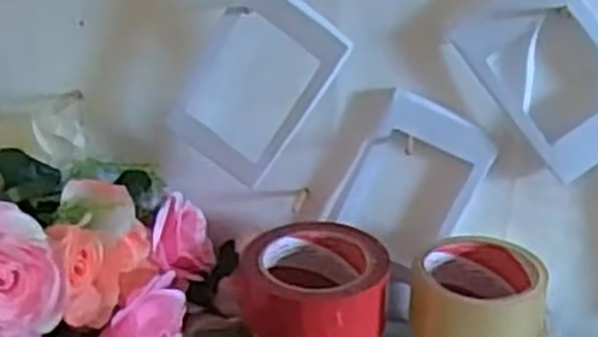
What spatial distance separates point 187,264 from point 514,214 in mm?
252

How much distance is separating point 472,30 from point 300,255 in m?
0.210

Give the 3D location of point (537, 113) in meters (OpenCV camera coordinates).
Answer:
(0.171, -0.039, 0.649)

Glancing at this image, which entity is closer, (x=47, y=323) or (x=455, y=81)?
(x=47, y=323)

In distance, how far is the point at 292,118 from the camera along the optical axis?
66.2 centimetres

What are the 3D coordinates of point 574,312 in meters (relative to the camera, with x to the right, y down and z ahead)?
(0.219, 0.114, 0.716)

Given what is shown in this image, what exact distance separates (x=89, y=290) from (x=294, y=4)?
0.239m

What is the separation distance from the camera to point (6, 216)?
535mm

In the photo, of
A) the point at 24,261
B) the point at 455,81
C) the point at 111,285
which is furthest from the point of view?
the point at 455,81

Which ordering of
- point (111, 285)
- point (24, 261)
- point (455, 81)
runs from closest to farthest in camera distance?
point (24, 261) → point (111, 285) → point (455, 81)

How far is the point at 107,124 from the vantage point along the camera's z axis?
0.735m

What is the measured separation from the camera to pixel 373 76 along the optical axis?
0.677m

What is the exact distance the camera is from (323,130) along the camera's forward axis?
2.301ft

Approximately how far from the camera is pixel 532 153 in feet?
2.180

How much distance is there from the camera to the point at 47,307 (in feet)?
1.782

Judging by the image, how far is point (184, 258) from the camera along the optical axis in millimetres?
671

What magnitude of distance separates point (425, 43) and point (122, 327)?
0.294m

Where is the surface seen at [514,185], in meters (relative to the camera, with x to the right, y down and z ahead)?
(0.163, 0.013, 0.683)

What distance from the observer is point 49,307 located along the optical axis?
54.5 cm

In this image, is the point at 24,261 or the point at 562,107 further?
the point at 562,107

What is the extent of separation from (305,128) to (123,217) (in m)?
0.164

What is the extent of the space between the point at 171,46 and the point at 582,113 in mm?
309

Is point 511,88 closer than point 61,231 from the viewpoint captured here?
No
